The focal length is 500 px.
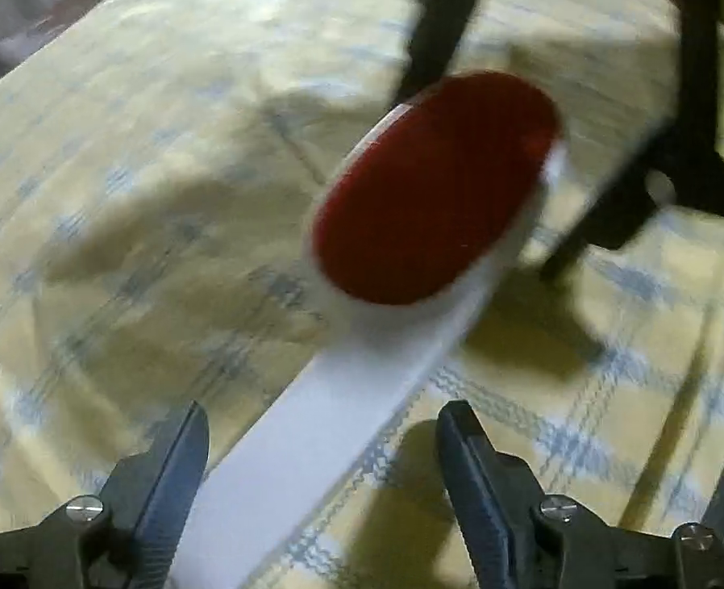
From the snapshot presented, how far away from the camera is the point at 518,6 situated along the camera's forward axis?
22.6 cm

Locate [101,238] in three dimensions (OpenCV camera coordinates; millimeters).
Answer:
(-101, -22, 173)

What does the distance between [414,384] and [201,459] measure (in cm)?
6.1

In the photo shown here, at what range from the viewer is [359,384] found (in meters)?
0.138

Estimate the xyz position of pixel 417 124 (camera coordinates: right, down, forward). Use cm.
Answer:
(1.7, -5.0, 14.0)

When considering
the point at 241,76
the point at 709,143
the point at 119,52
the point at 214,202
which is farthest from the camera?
the point at 119,52

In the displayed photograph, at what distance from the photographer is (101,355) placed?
14.9 centimetres

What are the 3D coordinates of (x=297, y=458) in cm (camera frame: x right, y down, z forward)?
(-1.7, 4.5, 12.9)

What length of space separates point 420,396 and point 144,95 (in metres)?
0.193

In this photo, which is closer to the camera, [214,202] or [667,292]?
[667,292]

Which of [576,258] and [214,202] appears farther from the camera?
[214,202]

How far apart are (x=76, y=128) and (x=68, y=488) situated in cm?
17.4

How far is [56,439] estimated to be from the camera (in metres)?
0.135

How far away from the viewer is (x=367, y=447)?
0.130 metres

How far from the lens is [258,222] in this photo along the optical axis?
170 millimetres

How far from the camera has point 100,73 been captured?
232 millimetres

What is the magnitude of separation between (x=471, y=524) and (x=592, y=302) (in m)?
0.085

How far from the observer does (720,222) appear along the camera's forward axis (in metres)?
0.153

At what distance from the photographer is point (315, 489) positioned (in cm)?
12.5

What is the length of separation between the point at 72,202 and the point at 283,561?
0.546 ft

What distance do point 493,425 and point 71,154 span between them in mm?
214

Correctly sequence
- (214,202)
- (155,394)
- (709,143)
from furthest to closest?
(214,202), (155,394), (709,143)

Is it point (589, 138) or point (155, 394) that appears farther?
point (589, 138)
